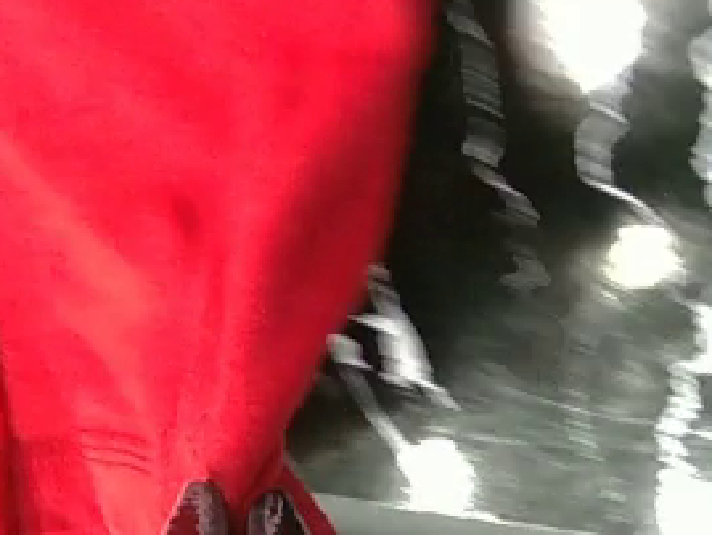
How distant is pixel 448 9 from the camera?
15.5cm

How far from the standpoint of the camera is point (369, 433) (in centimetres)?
20.7

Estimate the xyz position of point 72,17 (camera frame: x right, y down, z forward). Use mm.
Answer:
(-50, -44, 184)

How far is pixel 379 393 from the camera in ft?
0.66

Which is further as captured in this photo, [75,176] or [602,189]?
[75,176]

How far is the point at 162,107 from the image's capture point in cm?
18.3

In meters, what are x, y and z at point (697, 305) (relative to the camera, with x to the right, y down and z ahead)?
(0.050, 0.006, 0.157)

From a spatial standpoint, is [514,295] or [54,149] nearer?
[514,295]

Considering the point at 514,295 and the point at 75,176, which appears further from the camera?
the point at 75,176

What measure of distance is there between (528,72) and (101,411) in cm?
11.8

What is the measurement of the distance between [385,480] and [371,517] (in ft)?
0.04

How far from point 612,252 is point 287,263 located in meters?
0.05

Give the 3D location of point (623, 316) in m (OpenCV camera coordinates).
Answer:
(0.041, 0.008, 0.164)

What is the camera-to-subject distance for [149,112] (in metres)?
0.18

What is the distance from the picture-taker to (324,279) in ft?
0.54

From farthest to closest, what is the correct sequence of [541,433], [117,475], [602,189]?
1. [117,475]
2. [541,433]
3. [602,189]

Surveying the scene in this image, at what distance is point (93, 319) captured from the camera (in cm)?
21.1

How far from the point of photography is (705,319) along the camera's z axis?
0.16m

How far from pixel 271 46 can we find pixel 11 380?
113 millimetres

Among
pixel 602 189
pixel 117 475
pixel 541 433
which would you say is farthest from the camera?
pixel 117 475

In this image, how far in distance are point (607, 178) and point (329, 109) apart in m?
0.04

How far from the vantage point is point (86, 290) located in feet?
0.69
